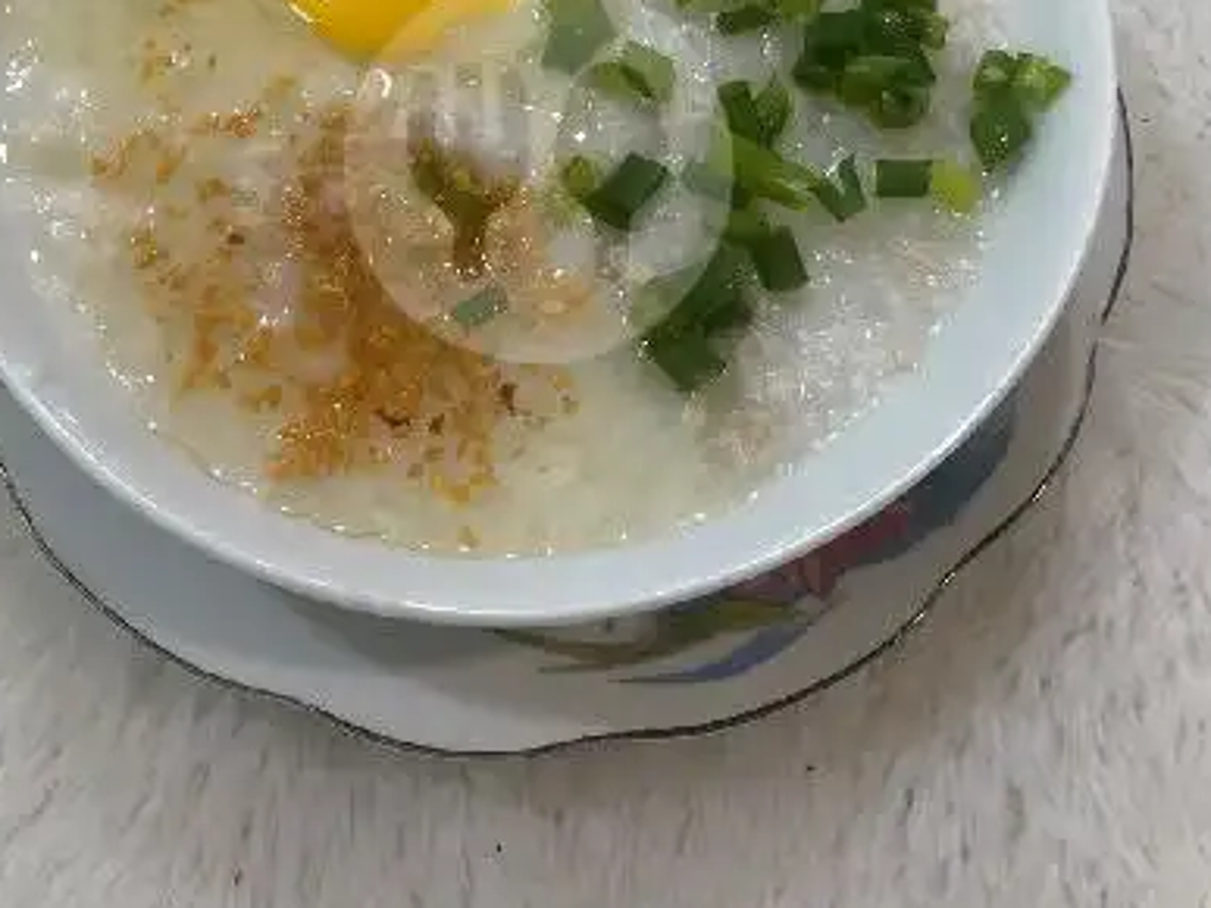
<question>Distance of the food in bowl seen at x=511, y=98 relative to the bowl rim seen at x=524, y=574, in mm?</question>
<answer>73 mm</answer>
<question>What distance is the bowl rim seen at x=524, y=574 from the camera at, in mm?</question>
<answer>369 mm</answer>
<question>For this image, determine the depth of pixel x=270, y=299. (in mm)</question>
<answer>393 mm</answer>
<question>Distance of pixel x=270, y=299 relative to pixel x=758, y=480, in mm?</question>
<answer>73 mm</answer>
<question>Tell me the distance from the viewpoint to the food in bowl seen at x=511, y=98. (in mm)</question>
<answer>404 mm</answer>
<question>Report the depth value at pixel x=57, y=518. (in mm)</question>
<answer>390 mm</answer>
